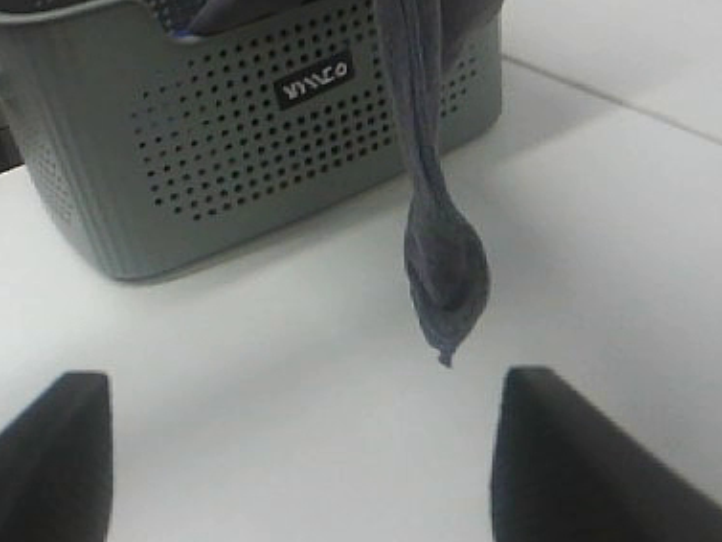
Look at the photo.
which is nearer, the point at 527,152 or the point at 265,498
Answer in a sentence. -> The closer one is the point at 265,498.
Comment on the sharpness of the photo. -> Slightly soft, with blurry gripper fingers.
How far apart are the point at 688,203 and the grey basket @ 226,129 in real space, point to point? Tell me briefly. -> Just about 0.290 m.
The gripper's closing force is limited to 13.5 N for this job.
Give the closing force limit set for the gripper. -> 13.5 N
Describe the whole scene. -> A grey plastic basket with rows of round holes and a dark label stands on a white surface. A dark grey-blue piece of fabric hangs over its side, its twisted end dangling in front. Two dark, blurry gripper fingers show at the lower left and lower right edges.
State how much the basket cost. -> Can't tell from the photo.
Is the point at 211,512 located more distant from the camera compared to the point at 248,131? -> No
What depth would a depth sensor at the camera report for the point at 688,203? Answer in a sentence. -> I'd say 0.611 m.
